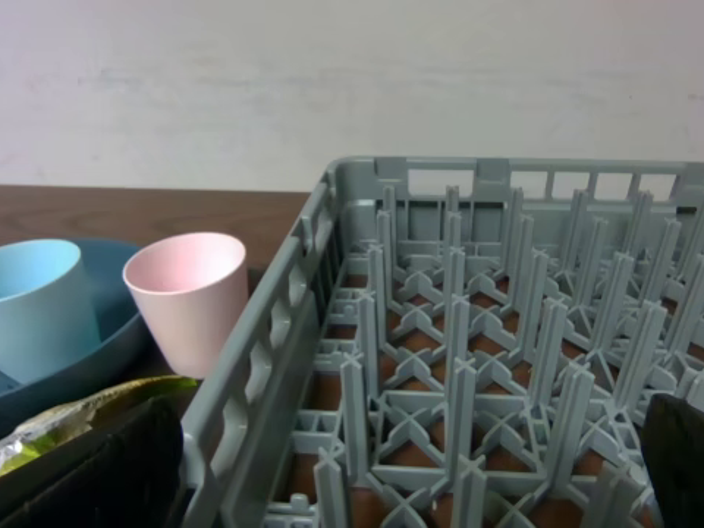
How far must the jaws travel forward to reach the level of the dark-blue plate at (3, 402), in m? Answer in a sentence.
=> Depth-wise, along the approach, the dark-blue plate lies in front of the fingers by 0.130 m.
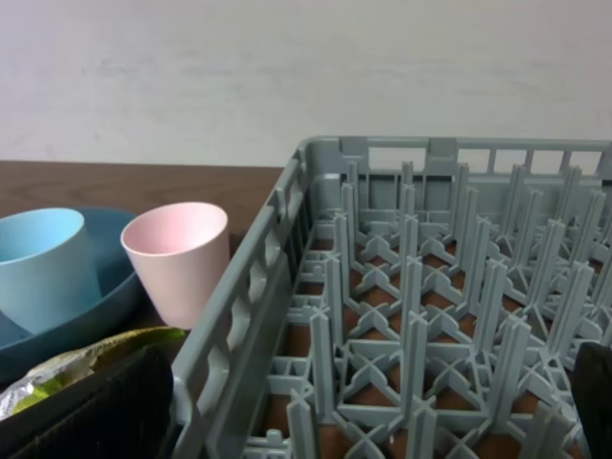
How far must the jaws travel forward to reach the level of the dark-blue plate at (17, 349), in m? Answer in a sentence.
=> Depth-wise, along the approach, the dark-blue plate lies in front of the fingers by 0.130 m.
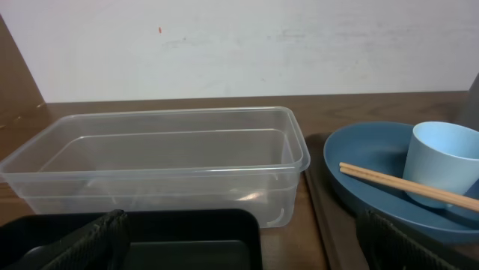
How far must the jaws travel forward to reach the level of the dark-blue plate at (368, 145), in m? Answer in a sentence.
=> Depth-wise, along the approach, the dark-blue plate lies in front of the fingers by 0.264 m.
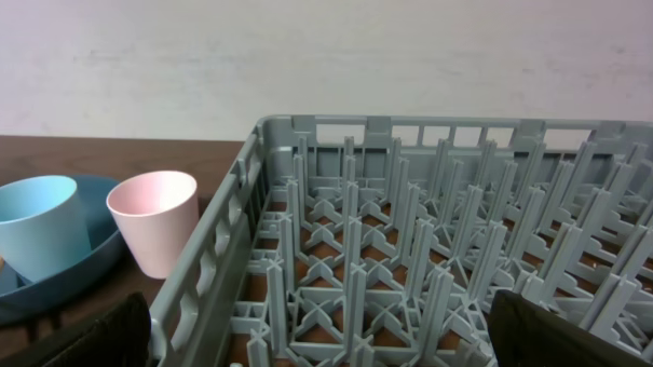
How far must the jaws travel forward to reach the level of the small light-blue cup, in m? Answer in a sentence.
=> Depth-wise, along the approach, the small light-blue cup lies in front of the fingers by 0.166 m.
